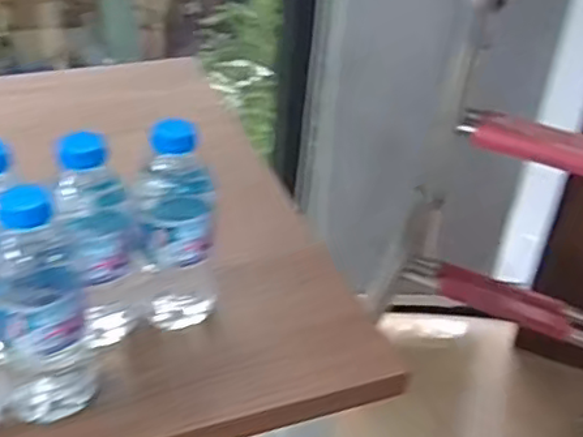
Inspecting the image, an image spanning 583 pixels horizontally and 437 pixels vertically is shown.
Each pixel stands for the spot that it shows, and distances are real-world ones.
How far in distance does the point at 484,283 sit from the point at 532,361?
340 millimetres

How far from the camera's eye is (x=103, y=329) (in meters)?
0.57

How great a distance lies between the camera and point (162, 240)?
1.735ft

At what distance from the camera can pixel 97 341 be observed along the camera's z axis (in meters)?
0.56

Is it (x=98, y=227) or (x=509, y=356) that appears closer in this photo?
(x=98, y=227)

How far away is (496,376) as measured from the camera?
5.082ft

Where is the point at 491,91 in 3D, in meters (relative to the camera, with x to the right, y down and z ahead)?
(0.371, -0.237, 1.370)

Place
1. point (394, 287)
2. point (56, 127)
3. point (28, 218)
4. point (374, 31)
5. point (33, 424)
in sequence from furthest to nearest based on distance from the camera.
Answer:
point (394, 287) > point (374, 31) > point (56, 127) > point (33, 424) > point (28, 218)

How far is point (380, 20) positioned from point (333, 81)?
0.14 m

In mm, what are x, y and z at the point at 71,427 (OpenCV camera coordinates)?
(-156, 147, 522)

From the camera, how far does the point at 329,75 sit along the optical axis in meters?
1.25

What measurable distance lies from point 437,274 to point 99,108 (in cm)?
74.2

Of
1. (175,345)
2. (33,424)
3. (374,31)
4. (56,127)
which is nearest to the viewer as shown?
(33,424)

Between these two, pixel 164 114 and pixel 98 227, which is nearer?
pixel 98 227

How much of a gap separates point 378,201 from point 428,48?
28.6cm

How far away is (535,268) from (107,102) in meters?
1.02

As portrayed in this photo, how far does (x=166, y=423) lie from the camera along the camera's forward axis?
546 millimetres

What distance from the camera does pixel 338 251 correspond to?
136.5cm

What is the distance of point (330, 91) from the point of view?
126.2 centimetres

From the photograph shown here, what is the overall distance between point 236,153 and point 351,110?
0.49 m

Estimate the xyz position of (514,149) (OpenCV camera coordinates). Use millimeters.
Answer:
(347, -109, 1154)

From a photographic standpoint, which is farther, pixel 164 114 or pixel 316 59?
pixel 316 59

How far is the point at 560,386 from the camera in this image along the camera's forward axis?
145.7cm
